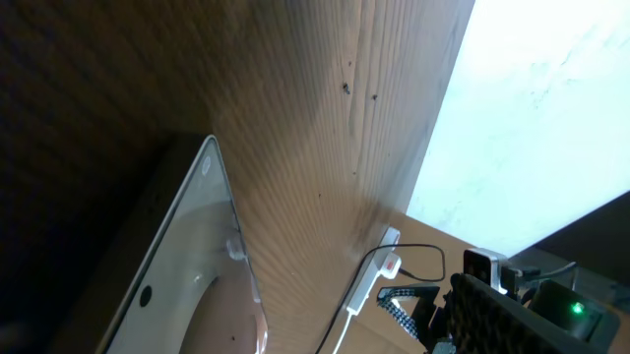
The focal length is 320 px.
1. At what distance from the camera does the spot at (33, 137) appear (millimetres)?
The camera is 51mm from the spot at (33, 137).
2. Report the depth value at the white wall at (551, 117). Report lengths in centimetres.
That's 53.4cm.
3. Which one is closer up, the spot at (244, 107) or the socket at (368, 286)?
Going with the spot at (244, 107).
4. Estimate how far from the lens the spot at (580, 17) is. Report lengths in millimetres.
394mm, roughly.
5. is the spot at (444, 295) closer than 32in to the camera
Yep
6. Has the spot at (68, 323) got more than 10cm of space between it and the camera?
Nope
